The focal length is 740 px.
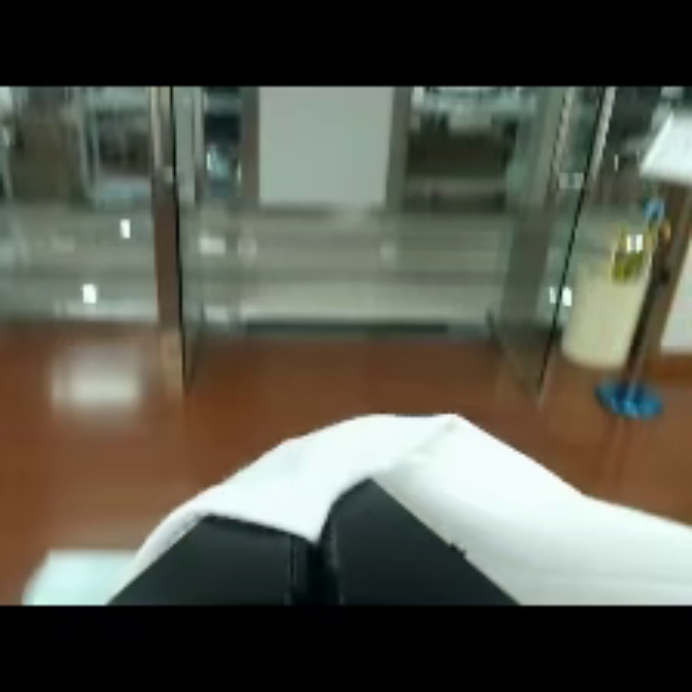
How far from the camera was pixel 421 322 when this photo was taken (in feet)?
3.833
